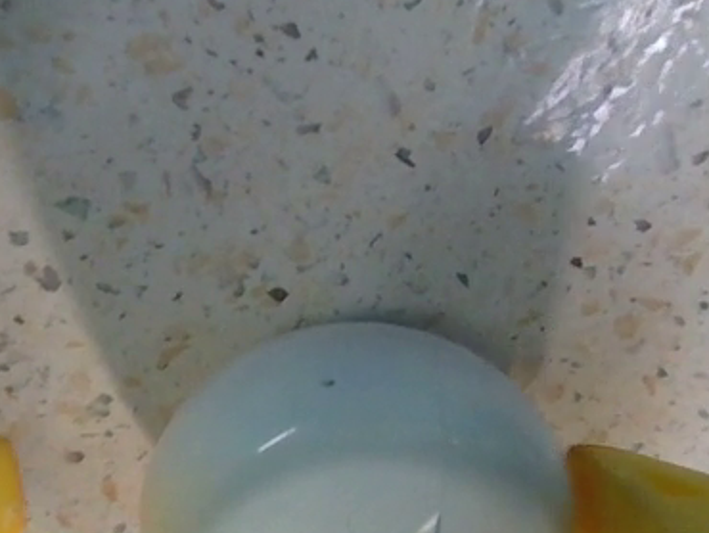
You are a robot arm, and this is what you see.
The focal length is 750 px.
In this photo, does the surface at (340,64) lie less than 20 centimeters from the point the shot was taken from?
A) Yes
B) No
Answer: A)
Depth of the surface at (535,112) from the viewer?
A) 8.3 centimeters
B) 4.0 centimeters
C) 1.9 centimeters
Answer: A)
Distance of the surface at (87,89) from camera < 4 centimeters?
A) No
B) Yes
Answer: A)
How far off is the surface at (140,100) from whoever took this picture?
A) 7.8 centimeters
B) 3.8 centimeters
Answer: A)
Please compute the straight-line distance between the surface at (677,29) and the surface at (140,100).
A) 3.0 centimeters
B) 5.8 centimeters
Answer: B)
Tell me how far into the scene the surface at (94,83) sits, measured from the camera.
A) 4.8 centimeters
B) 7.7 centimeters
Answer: B)
